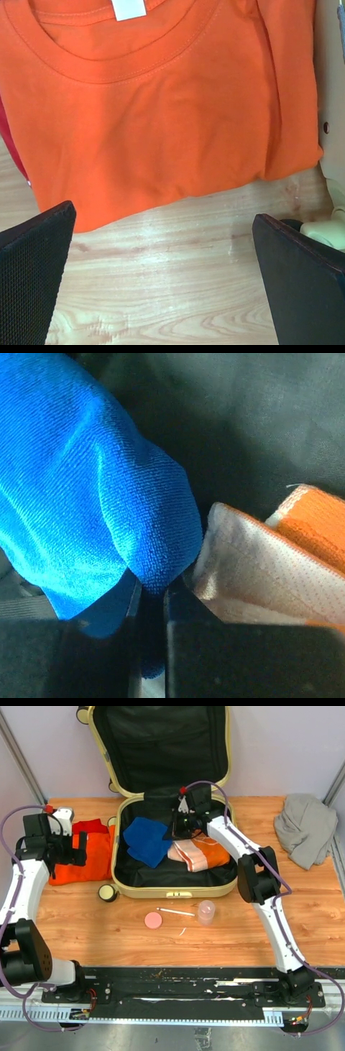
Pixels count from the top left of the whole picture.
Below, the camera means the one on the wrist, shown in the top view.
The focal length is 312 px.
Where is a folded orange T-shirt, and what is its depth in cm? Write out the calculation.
Location: (156, 101)
Endpoints: (7, 117), (316, 104)
Size in pixels = sqrt((316 - 7)^2 + (117 - 104)^2) = 309 px
Physical size: about 25.5 cm
Distance = focal length * physical size / size in pixels = 312 * 25.5 / 309 = 25.7 cm
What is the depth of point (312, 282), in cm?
9.3
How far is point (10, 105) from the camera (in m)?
0.270
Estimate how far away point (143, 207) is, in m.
0.282
